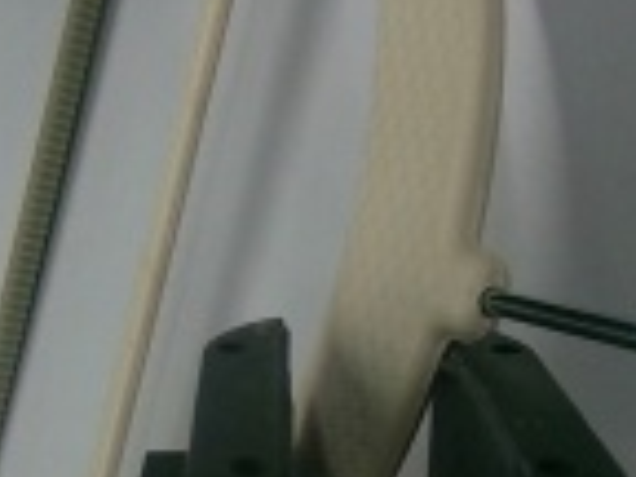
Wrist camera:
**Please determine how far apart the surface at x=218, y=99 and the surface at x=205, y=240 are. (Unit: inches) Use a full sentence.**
The surface at x=218, y=99 and the surface at x=205, y=240 sit about 1.0 inches from each other.

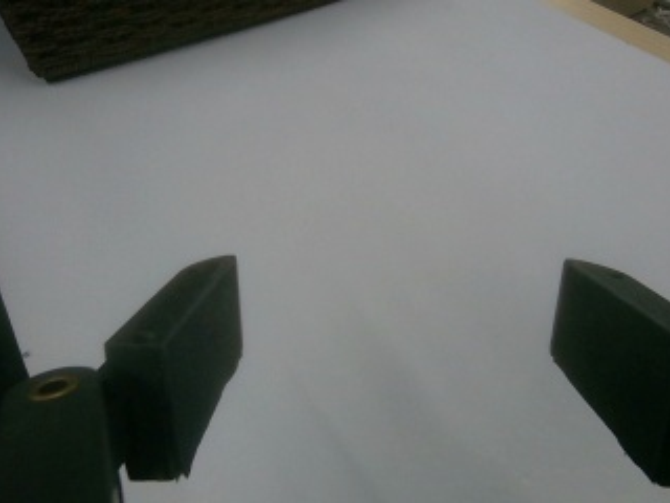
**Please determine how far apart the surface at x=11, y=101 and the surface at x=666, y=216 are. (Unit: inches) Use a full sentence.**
The surface at x=11, y=101 and the surface at x=666, y=216 sit about 17.3 inches from each other.

